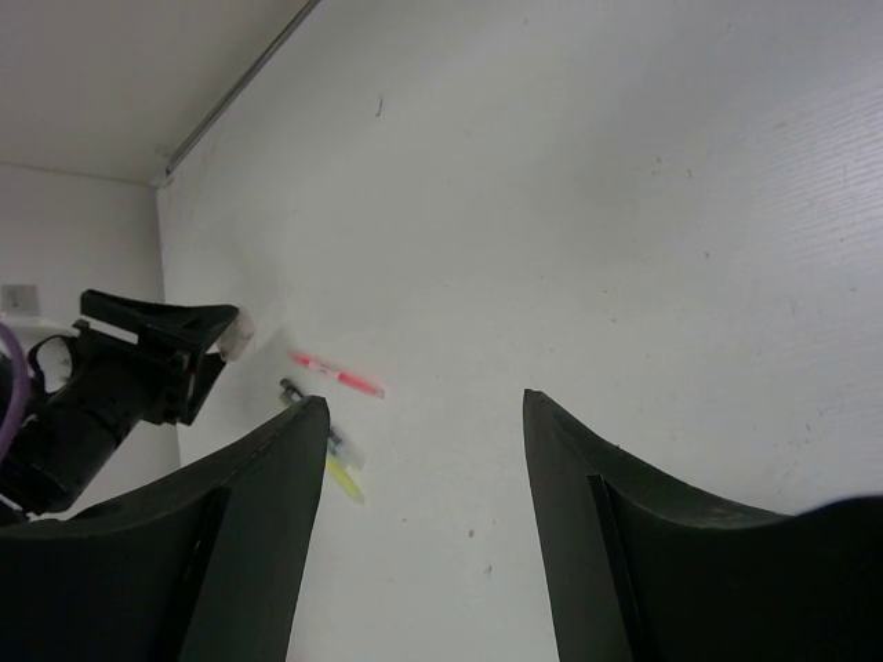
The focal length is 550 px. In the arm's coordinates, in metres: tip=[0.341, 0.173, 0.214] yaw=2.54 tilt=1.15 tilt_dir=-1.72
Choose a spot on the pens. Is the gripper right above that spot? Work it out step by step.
Pens: at (340, 375)
Going straight down, the gripper lands at: (690, 390)
Gap right in the picture ≈ -0.302 m
Gap up in the picture ≈ 0.014 m
Picture right, in the arm's axes = (cos(yaw), sin(yaw)) = (cos(2.54), sin(2.54)) = (-0.824, 0.566)
Picture up, in the arm's axes = (-sin(yaw), cos(yaw)) = (-0.566, -0.824)
Move = gap right × picture right + gap up × picture up = -0.302 × (-0.824, 0.566) + 0.014 × (-0.566, -0.824) = (0.241, -0.182) m
Goal = tip + move = (0.341, 0.173) + (0.241, -0.182) = (0.582, -0.009) m
Length of the move = √(0.241² + (-0.182)²) = 0.302 m
Lined up (within 0.02 m)? 0.302 ≥ 0.02, so no
